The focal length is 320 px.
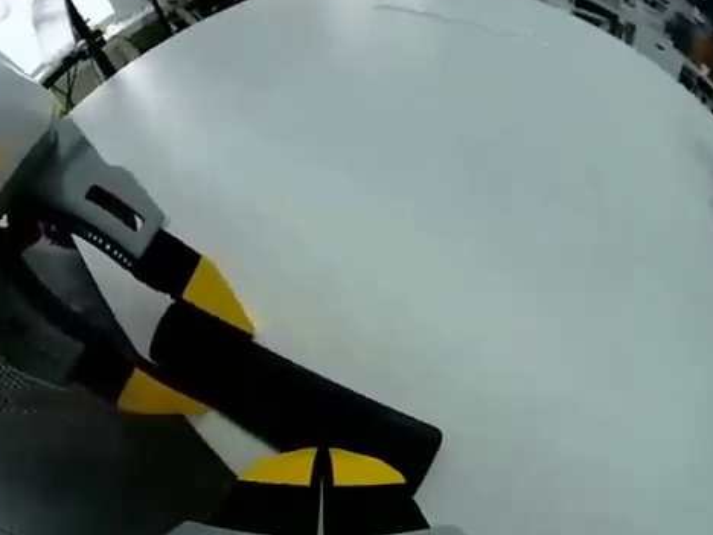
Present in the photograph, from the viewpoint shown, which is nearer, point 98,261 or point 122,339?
point 122,339

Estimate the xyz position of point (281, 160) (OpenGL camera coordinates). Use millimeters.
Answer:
(-54, 80, -225)

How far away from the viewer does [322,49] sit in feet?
1.08

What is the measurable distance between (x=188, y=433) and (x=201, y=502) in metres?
0.04

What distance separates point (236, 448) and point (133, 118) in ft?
1.35

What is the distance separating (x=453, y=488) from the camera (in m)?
0.12

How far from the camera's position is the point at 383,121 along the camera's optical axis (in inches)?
9.41

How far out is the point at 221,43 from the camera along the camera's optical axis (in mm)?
407

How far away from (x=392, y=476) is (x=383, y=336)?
7.9cm

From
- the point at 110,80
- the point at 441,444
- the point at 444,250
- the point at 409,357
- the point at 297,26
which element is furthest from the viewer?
the point at 110,80

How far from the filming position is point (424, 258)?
0.17 meters

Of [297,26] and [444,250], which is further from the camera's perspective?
[297,26]

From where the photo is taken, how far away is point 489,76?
0.28m

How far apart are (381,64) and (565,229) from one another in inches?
9.67

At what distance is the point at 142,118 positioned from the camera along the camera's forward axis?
0.31 meters

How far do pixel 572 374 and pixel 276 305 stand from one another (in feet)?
0.54

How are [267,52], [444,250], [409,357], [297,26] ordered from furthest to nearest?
[297,26] > [267,52] > [444,250] > [409,357]

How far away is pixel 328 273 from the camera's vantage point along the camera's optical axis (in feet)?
0.57

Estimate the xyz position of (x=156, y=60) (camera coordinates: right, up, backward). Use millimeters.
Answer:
(-371, 421, -442)

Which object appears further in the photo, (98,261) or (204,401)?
(98,261)

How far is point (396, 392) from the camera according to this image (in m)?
0.14

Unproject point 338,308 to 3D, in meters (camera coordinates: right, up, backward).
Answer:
(-0.009, -0.021, -0.164)

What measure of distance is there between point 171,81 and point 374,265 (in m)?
0.42
